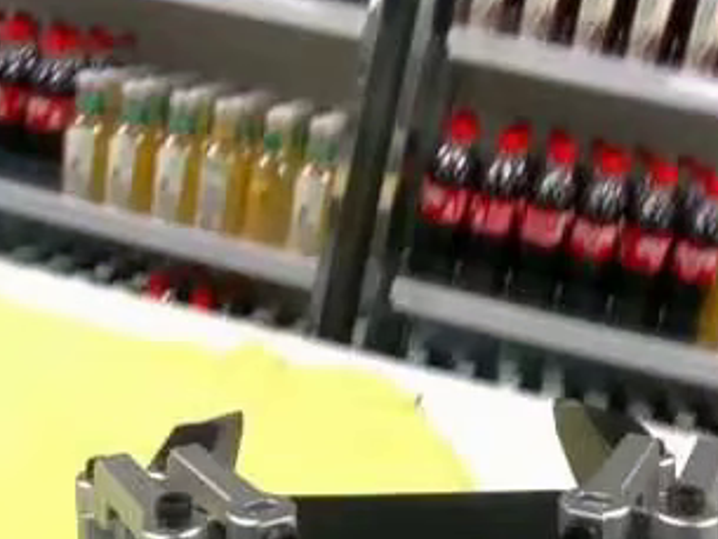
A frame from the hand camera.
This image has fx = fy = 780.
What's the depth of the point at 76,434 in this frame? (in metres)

0.368

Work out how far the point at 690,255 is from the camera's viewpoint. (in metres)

0.739

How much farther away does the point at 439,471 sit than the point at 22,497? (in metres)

0.064

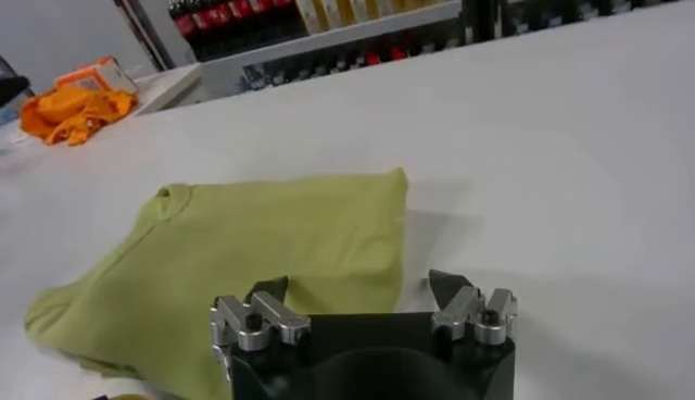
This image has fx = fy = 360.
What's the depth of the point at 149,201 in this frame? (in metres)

0.410

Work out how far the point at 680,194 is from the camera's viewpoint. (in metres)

0.228

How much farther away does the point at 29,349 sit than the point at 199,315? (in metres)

0.040

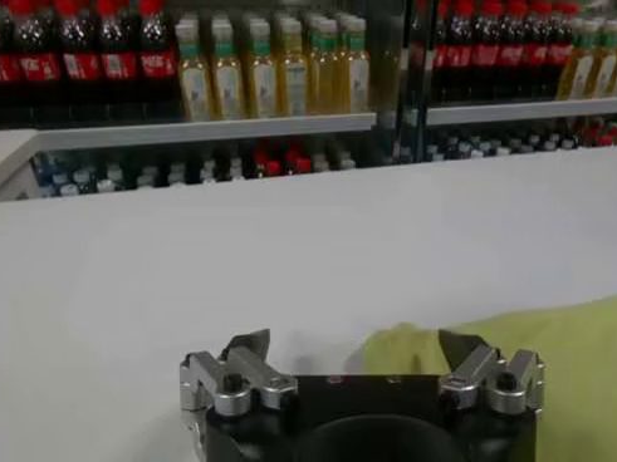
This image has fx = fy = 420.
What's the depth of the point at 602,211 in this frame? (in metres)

0.397

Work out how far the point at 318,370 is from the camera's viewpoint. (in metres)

0.235

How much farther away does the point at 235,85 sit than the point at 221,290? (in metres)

0.598

